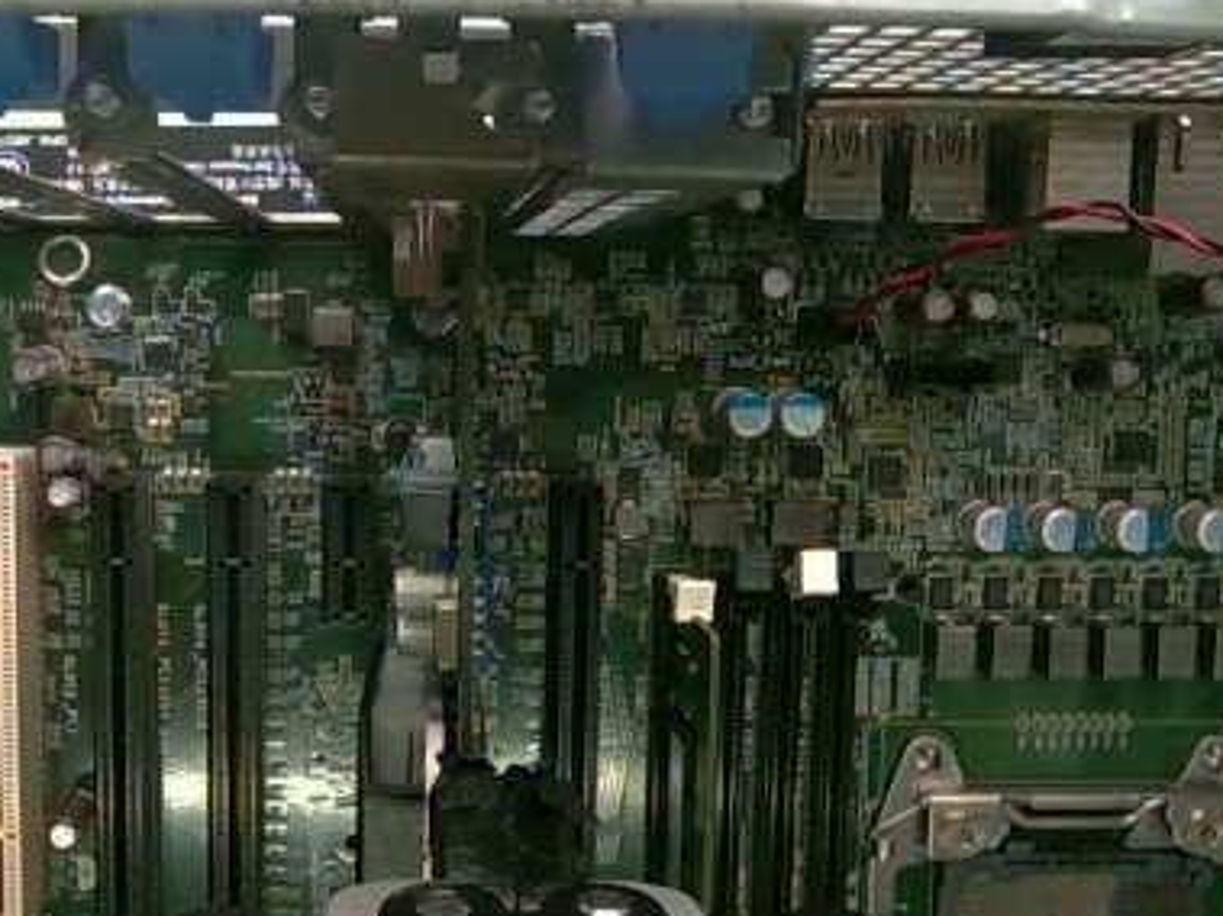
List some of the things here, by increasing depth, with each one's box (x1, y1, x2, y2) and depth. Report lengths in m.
- blue plastic clip: [123, 13, 271, 123]; 0.108 m
- blue plastic clip: [613, 19, 755, 126]; 0.109 m
- black memory slot: [319, 477, 378, 619]; 0.230 m
- black memory slot: [542, 477, 603, 813]; 0.230 m
- black memory slot: [203, 477, 268, 906]; 0.231 m
- blue capacitor: [1094, 500, 1165, 555]; 0.232 m
- blue capacitor: [958, 500, 1020, 555]; 0.232 m

